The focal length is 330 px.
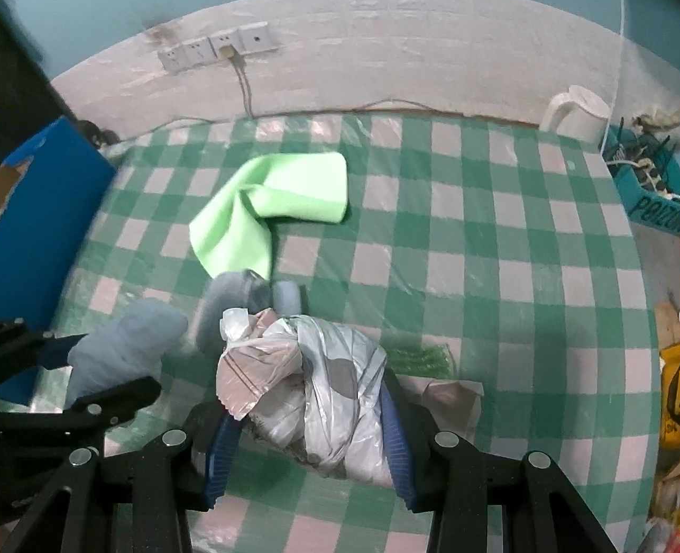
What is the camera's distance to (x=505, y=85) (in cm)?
67.5

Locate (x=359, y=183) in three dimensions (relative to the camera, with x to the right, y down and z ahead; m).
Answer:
(0.019, -0.084, 0.289)

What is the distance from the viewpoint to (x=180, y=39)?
2.057 feet

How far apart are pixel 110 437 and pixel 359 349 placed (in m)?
0.230

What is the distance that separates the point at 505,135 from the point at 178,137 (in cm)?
36.2

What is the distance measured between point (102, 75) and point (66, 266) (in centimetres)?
87.9

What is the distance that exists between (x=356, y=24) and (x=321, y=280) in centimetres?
69.4

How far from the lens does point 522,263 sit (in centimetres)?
24.2

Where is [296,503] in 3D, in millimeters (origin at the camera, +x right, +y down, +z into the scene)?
(-24, 142, 168)

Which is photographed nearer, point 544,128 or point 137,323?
point 137,323

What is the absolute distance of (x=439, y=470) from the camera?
0.224 ft

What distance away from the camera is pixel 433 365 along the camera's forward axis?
215 mm

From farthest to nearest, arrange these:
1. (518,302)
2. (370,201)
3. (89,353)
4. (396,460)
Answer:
1. (370,201)
2. (518,302)
3. (89,353)
4. (396,460)

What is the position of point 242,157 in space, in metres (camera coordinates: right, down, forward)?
(-0.098, -0.124, 0.312)

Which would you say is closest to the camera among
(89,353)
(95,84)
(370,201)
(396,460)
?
(396,460)

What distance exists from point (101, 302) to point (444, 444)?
310mm

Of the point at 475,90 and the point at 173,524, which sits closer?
the point at 173,524

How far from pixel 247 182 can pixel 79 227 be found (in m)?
0.211

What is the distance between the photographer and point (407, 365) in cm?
21.7

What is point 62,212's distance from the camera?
0.838 ft

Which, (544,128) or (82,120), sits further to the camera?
(82,120)

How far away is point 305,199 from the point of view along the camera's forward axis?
26.8 cm

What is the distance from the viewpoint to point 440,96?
0.760 m
